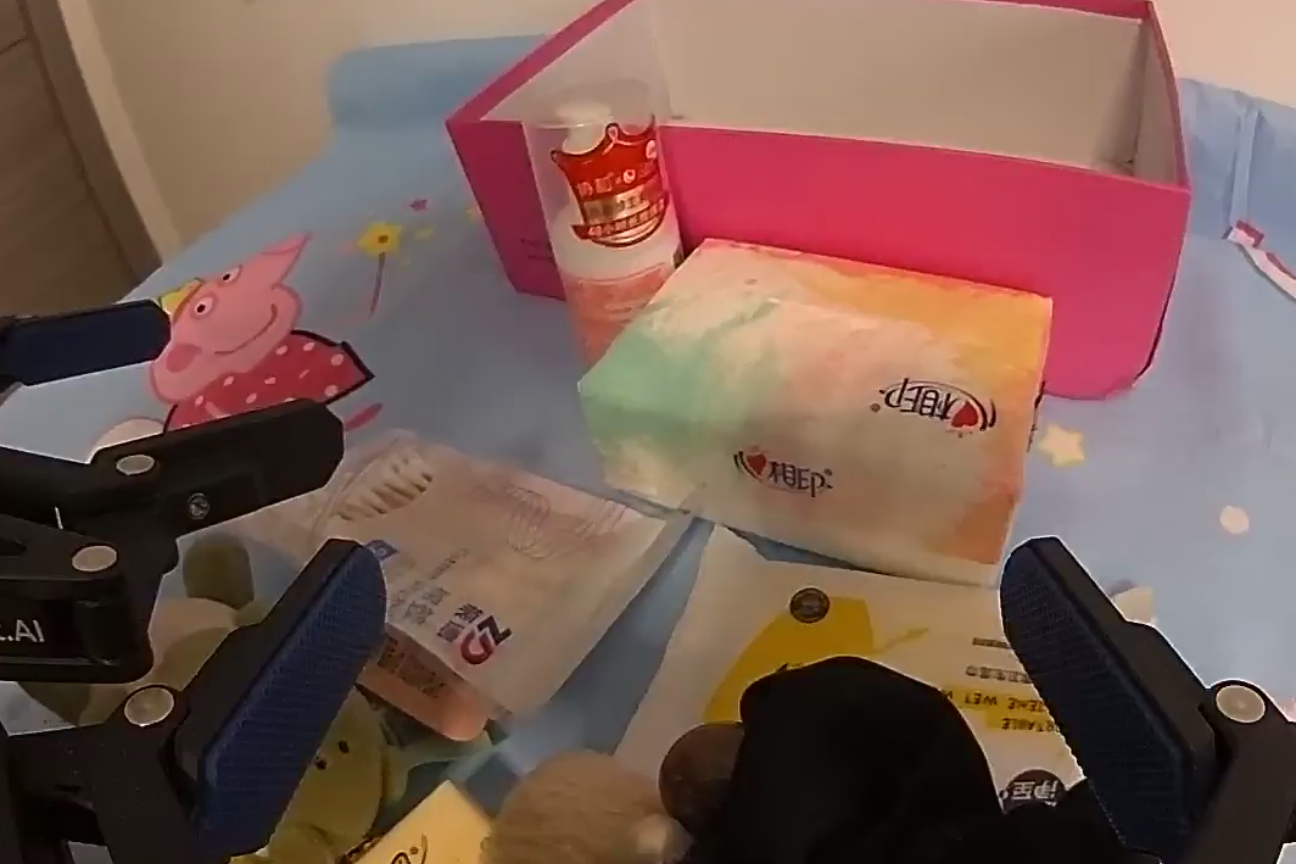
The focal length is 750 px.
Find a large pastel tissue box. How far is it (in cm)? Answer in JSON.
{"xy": [814, 405], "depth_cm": 18.7}
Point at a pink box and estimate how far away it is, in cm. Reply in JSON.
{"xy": [970, 129], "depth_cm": 36.1}
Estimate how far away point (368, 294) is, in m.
0.360
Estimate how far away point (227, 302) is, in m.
0.373
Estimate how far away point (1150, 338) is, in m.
0.209
